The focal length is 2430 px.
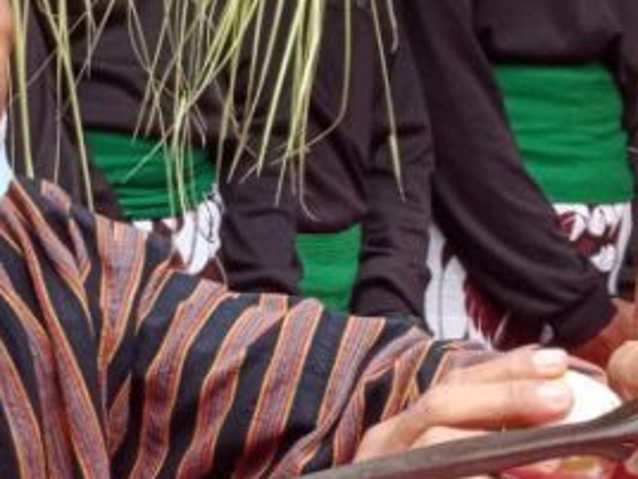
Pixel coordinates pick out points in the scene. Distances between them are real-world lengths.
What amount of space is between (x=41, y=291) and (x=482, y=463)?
29.2 inches

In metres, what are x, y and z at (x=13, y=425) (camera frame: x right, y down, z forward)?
(-0.25, 0.15, 2.03)

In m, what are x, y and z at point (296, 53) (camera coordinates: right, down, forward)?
(-0.03, -0.23, 2.95)

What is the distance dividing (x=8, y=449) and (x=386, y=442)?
42cm

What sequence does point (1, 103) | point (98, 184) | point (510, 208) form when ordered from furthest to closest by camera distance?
point (510, 208) > point (98, 184) > point (1, 103)

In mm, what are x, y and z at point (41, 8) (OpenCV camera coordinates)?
(-332, -277, 2944)

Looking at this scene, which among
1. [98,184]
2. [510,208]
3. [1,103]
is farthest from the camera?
[510,208]

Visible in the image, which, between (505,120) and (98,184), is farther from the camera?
(505,120)

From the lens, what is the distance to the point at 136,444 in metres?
2.13

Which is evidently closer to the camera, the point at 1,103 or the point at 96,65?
the point at 1,103

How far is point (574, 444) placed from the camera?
4.83ft

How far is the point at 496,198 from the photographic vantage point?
3946mm

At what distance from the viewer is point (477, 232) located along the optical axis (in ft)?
13.0

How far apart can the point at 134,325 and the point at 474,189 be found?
1893 mm

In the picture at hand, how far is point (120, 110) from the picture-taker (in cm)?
343

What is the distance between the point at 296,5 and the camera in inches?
118

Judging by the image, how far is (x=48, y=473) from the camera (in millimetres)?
2047

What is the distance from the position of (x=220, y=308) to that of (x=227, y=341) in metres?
0.04

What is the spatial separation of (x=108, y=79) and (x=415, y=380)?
1465 millimetres

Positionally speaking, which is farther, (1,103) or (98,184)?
(98,184)

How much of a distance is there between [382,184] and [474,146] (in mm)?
175

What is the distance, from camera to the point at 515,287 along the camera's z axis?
3.98 meters

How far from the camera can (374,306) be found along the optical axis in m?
3.80
